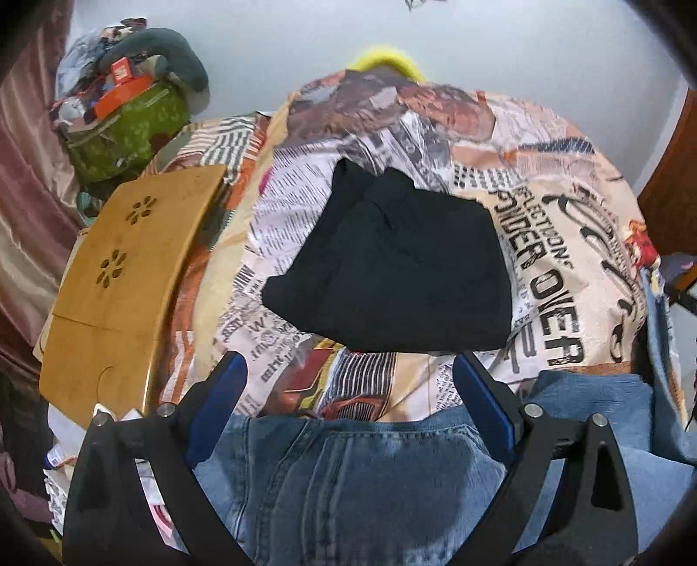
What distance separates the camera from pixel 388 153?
15.59 inches

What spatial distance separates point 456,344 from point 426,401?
6.5 centimetres

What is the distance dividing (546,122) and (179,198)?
2.448ft

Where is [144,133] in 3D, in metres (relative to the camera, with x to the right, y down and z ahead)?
(-0.857, -0.619, 0.739)

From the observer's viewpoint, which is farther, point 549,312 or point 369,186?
point 369,186

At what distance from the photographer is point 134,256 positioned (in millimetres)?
333

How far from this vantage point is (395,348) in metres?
0.26

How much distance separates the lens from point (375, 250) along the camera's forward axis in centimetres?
30.4

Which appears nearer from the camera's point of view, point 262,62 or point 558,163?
point 558,163

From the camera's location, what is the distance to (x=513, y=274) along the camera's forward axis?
27.9 centimetres

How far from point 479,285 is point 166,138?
952 mm

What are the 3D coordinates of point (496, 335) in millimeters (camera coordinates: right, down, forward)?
(146, 53, 235)

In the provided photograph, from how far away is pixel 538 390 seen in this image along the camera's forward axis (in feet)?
0.50

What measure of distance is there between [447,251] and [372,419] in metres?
0.21

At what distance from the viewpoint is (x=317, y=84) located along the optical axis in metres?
0.43

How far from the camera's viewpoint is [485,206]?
35.7 centimetres

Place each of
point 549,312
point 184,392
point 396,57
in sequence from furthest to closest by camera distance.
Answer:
1. point 396,57
2. point 184,392
3. point 549,312

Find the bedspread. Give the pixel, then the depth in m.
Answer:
(500,144), 0.398 m

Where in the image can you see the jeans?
[370, 487]
